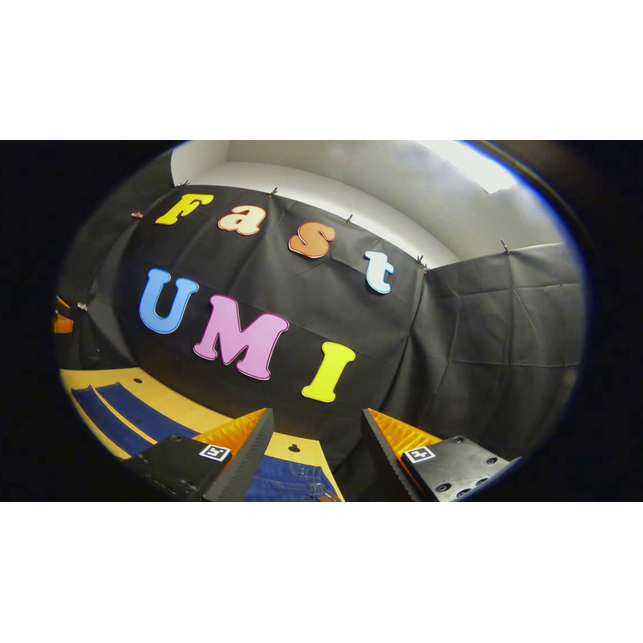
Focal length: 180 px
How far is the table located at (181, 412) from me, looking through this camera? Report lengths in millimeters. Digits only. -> 474
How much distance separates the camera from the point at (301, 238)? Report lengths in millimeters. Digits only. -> 753
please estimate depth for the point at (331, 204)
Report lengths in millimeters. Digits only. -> 898
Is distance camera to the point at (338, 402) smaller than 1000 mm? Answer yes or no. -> yes
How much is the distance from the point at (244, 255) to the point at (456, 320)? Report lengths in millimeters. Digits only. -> 1091
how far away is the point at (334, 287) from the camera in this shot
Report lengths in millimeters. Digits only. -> 777
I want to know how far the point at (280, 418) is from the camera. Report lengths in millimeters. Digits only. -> 684
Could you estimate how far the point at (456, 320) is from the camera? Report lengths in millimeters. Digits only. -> 759
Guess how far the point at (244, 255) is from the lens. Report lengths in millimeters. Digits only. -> 667
